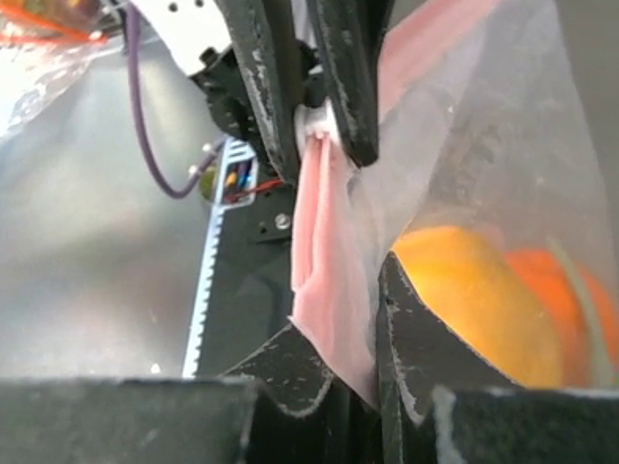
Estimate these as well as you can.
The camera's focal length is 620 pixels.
> Measure how far pixel x=150, y=275 and the pink strip near x=327, y=284 are from each other.
A: 6 inches B: 20 inches C: 11 inches
B
> Depth reading at the pink strip near x=327, y=284?
A: 4 inches B: 3 inches C: 1 inch D: 2 inches
A
> Estimate, in the real 3D scene, the distance from pixel x=142, y=209 to pixel x=112, y=269.
A: 3 inches B: 2 inches C: 6 inches D: 4 inches
A
> how far between pixel x=41, y=373 and pixel x=215, y=67
A: 19 inches B: 28 inches C: 13 inches
C
> Am I right that pixel x=112, y=269 is closer to the camera than pixel x=215, y=67, or not?
A: Yes B: No
B
> what's the real distance pixel x=289, y=67 to pixel x=179, y=90
A: 26 inches B: 52 inches
A
> Tell me how far into the scene pixel x=150, y=275 sits, measured from the camera.
A: 13 inches B: 4 inches C: 24 inches D: 7 inches
C
